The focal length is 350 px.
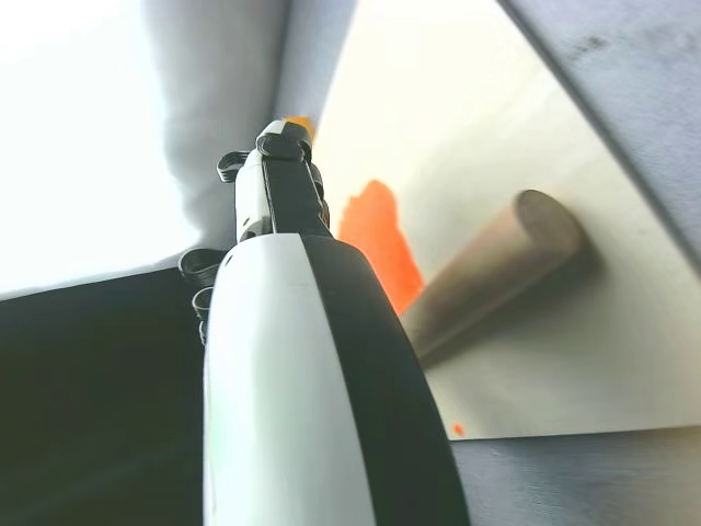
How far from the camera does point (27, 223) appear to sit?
0.308 metres

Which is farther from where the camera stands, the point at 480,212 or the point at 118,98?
the point at 118,98

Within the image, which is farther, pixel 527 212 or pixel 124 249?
pixel 124 249

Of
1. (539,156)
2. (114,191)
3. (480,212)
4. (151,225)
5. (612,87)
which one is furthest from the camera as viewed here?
(151,225)

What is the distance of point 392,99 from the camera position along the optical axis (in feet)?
0.578

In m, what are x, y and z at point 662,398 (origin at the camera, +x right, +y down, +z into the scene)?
(0.099, 0.036, 0.111)

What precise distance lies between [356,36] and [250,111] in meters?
0.162

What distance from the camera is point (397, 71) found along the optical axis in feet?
0.551

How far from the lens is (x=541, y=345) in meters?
0.145

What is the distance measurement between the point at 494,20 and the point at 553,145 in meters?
0.051

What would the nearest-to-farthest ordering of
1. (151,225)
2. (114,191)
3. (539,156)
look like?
1. (539,156)
2. (114,191)
3. (151,225)

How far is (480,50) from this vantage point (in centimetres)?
12.8

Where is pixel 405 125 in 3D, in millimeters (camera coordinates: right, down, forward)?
(21, -85, 174)

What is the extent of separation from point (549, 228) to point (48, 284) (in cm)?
50.6

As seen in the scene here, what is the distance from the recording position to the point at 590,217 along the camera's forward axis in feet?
0.375

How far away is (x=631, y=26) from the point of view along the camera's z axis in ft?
0.305

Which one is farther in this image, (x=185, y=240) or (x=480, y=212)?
(x=185, y=240)

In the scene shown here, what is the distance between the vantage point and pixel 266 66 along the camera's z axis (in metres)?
0.281

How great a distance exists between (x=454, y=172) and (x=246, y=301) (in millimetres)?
123

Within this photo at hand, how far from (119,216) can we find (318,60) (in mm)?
263

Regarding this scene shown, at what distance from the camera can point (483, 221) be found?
152 mm

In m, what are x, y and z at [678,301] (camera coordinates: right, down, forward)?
(0.095, 0.003, 0.100)

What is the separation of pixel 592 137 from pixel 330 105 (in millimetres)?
170
